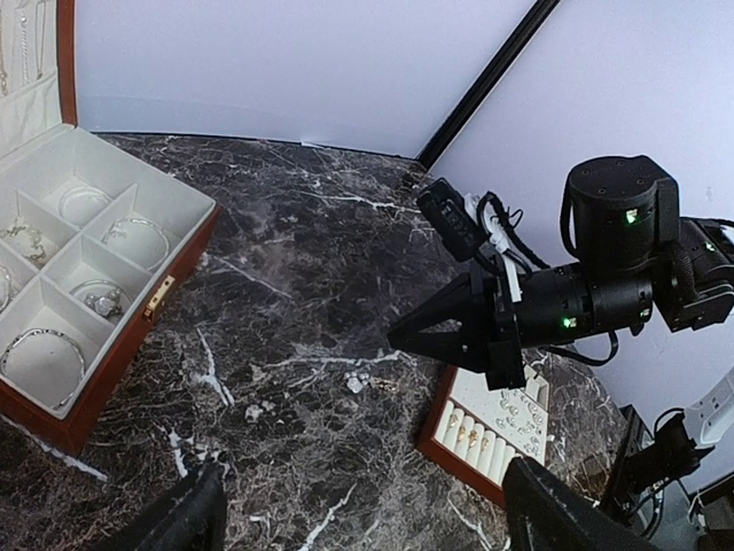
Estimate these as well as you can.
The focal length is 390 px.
Calculate the gripper-frame translation, excluding approach, that aligns the gripper with the box lid seen at (44, 94). I need it in mm.
left: 279 mm / up: 135 mm
Am I to the right of the jewelry box seen at (477, 427), meaning I should slide left? (yes/no)
no
With 300 mm more along my pointing direction, would I still be short of the jewelry box seen at (477, 427)? (yes/no)
no
Along the approach vector, what's the offset from the TCP to the box lid seen at (44, 94) (mm)?
222 mm
